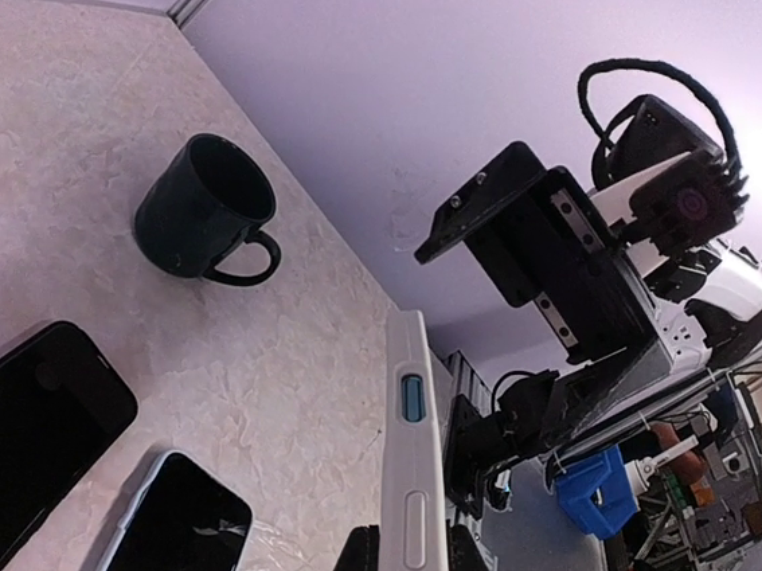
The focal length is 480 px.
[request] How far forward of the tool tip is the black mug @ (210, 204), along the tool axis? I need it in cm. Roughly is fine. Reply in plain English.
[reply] Looking down the gripper's axis, the fingertips are behind the black mug @ (210, 204) by 24 centimeters.
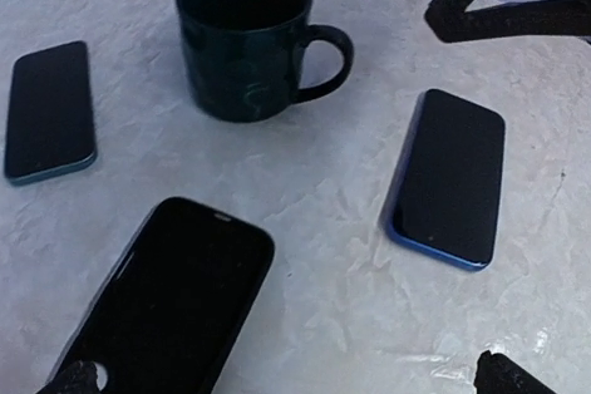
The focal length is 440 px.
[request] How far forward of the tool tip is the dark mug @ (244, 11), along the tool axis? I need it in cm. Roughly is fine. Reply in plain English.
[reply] Looking down the gripper's axis, the fingertips are behind the dark mug @ (244, 11) by 28 centimeters.
